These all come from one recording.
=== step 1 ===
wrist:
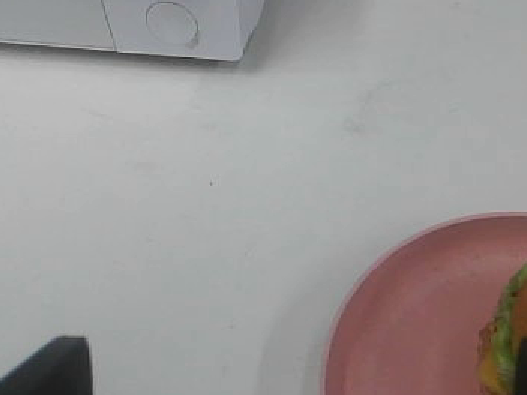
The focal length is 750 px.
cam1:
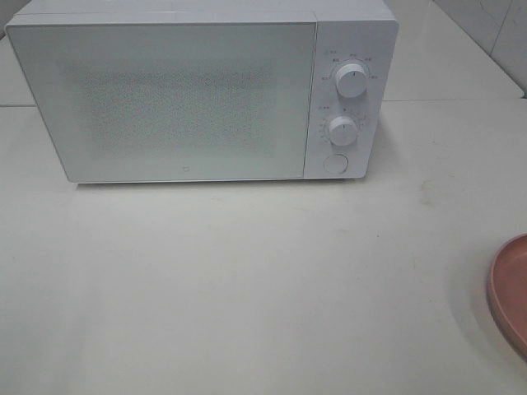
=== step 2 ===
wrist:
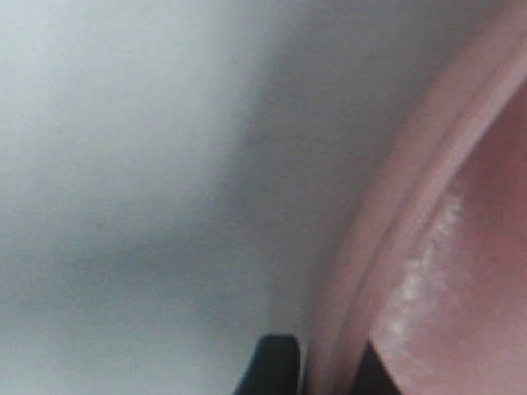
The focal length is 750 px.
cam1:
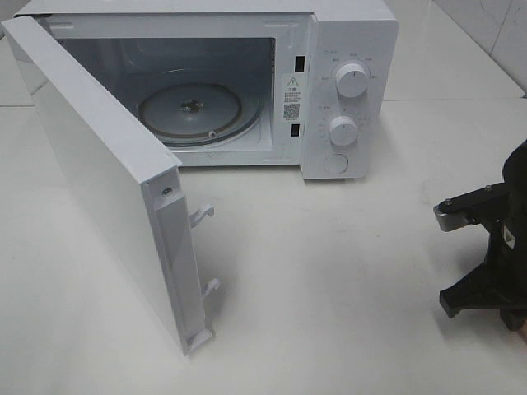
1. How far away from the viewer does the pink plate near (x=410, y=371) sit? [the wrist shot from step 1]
about 0.381 meters
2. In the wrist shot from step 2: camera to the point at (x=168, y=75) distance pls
about 0.110 meters
